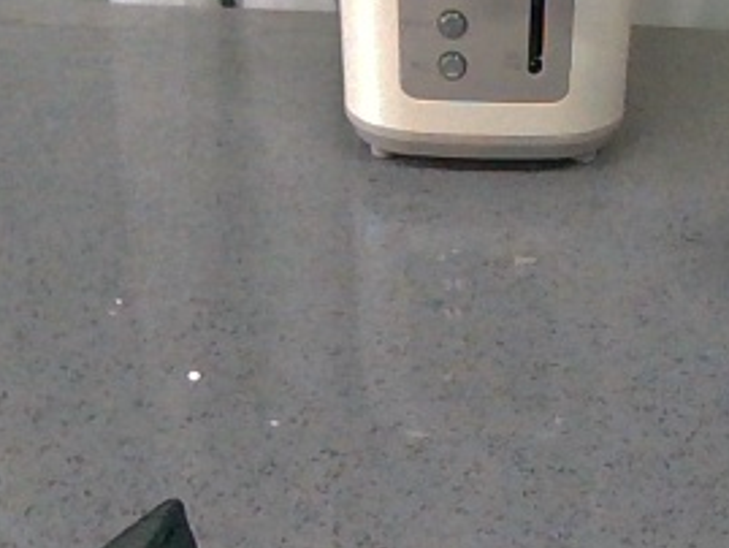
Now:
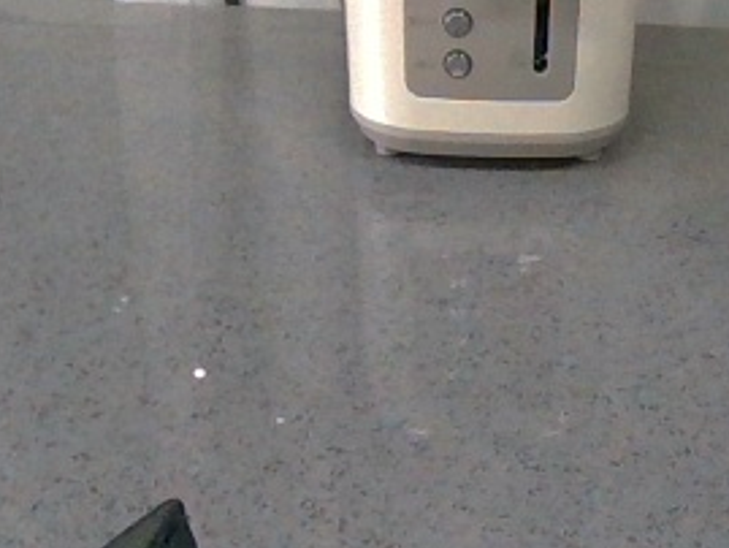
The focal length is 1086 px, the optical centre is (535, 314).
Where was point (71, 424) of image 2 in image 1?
[66, 427]
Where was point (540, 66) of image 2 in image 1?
[535, 67]
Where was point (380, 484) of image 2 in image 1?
[375, 486]
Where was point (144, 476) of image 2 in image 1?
[139, 479]
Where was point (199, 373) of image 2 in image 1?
[193, 375]
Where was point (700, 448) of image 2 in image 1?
[695, 450]
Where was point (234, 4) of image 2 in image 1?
[229, 5]
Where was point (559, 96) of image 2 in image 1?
[554, 97]
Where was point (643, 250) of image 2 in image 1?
[638, 252]
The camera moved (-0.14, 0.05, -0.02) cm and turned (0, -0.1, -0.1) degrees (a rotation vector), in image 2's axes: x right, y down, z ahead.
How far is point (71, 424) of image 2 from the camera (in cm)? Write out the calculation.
Match in image 1: (66, 427)
Lens distortion: small
Corrected for the turn = (66, 427) rotated by (0, 0.1, 0.1) degrees = (68, 426)
Disparity in x = 68 - 71 = -3 px, too small to triangulate
Depth ≈ 38.9 cm
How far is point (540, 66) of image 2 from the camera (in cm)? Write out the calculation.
Match in image 1: (535, 67)
Lens distortion: small
Corrected for the turn = (535, 67) rotated by (0, 0.1, 0.1) degrees = (537, 67)
Disparity in x = 537 - 540 = -3 px, too small to triangulate
Depth ≈ 53.8 cm
